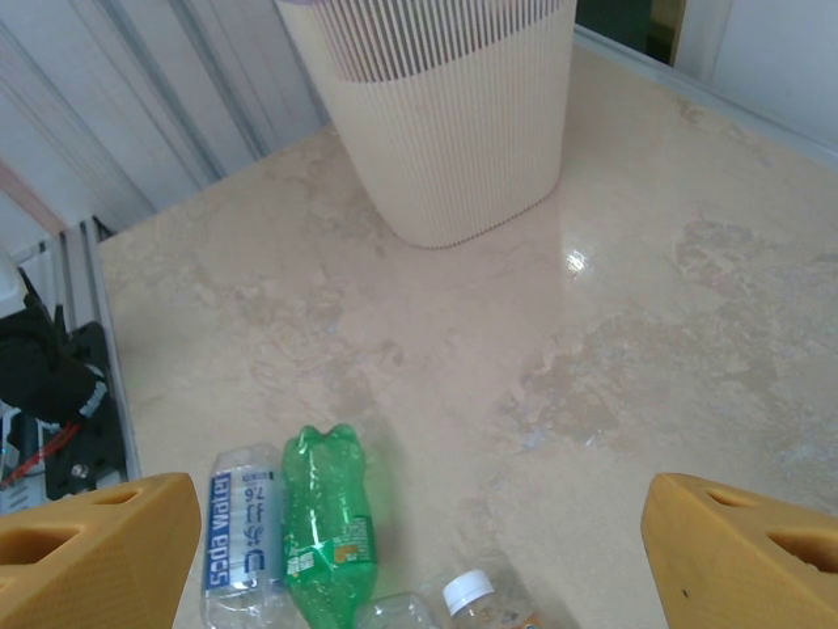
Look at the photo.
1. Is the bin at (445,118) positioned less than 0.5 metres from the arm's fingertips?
Yes
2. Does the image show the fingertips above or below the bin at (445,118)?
Below
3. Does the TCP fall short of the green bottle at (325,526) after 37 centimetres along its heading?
No
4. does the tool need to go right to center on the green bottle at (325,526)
No
